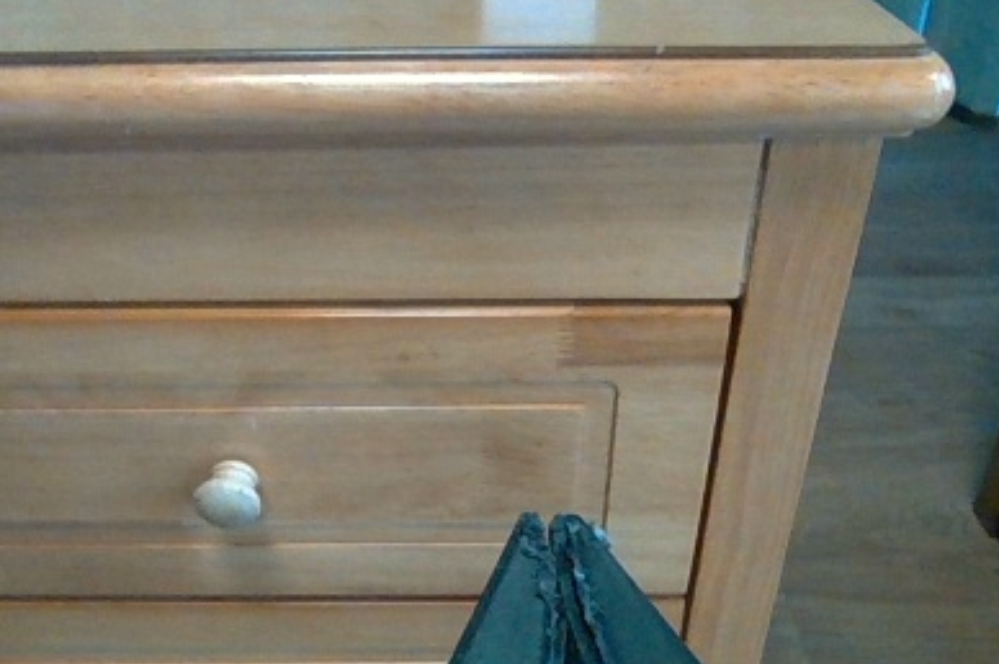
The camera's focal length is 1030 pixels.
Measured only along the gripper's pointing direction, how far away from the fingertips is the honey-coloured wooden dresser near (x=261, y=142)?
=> Looking down the gripper's axis, the fingertips are behind the honey-coloured wooden dresser near (x=261, y=142) by 0.23 m.
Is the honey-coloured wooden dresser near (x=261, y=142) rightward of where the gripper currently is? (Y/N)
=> N
